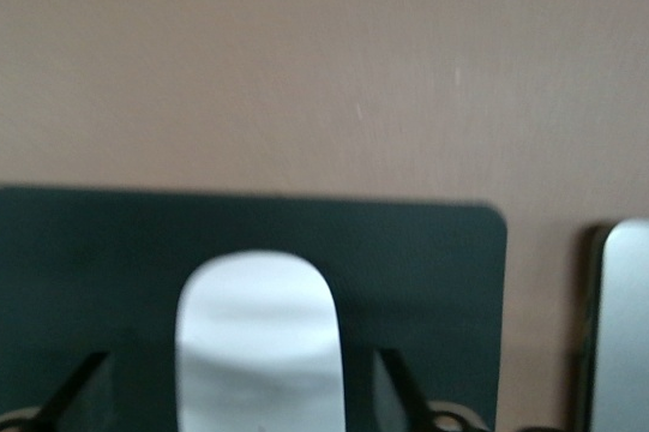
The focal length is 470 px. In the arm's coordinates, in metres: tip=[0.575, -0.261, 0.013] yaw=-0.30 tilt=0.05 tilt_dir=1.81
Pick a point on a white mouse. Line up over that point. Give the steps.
White mouse: at (257, 359)
Where the gripper would land: (249, 347)
Error right in the picture ≈ 0.003 m
Error up in the picture ≈ -0.004 m
Picture right, in the arm's axes = (cos(yaw), sin(yaw)) = (cos(-0.30), sin(-0.30)) = (0.955, -0.296)
Picture up, in the arm's axes = (-sin(yaw), cos(yaw)) = (0.296, 0.955)
Move = error right * picture right + error up * picture up = 0.003 * (0.955, -0.296) + (-0.004) * (0.296, 0.955) = (0.002, -0.005) m
Goal = tip + move = (0.575, -0.261) + (0.002, -0.005) = (0.577, -0.266) m
Distance to move = sqrt(0.002^2 + (-0.005)^2) = 0.005 m
Lined up before moving (within 0.02 m)? 0.005 < 0.02, so yes
